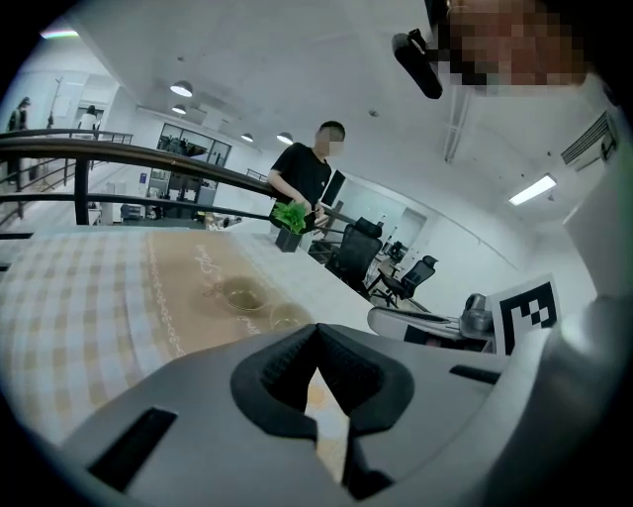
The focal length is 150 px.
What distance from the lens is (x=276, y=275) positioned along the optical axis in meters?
0.54

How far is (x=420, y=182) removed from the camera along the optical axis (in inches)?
105.55

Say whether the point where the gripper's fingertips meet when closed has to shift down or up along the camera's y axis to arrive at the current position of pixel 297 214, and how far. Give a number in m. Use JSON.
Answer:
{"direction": "up", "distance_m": 0.204}

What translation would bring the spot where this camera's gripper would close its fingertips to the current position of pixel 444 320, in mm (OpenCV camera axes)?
(139, 27, 19)

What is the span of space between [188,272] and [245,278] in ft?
0.56

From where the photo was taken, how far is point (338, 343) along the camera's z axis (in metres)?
0.08

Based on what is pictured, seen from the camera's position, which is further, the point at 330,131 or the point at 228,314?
the point at 330,131

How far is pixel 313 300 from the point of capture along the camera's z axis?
1.676 feet

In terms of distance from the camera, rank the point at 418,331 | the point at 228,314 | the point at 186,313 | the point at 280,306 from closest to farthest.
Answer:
1. the point at 418,331
2. the point at 186,313
3. the point at 228,314
4. the point at 280,306

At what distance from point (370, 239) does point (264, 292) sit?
60.28 inches

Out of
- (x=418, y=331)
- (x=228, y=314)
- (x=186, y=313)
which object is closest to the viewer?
(x=418, y=331)

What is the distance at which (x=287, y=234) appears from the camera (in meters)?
0.72

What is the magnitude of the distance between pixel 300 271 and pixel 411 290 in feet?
7.19

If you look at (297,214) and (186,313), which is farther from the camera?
(297,214)

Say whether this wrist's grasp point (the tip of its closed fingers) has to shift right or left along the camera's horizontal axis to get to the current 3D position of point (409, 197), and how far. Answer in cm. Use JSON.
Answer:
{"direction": "right", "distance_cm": 225.0}

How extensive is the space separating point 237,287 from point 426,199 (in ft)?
12.74

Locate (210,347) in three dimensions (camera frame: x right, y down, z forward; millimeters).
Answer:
(-203, 188, 222)

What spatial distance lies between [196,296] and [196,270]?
10.0 cm

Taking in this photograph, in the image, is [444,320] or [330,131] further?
[330,131]

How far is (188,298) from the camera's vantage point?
27.9 cm

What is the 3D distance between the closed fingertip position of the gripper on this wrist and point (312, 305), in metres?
0.40

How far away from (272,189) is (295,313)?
0.80m

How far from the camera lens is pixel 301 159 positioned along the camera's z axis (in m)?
0.87

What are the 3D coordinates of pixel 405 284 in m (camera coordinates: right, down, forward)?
(1.437, 0.566, 2.159)

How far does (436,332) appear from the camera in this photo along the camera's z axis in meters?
0.10

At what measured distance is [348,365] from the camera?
6.7 cm

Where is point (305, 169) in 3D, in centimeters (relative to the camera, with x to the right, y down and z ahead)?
(-6.7, -51.7, 90.0)
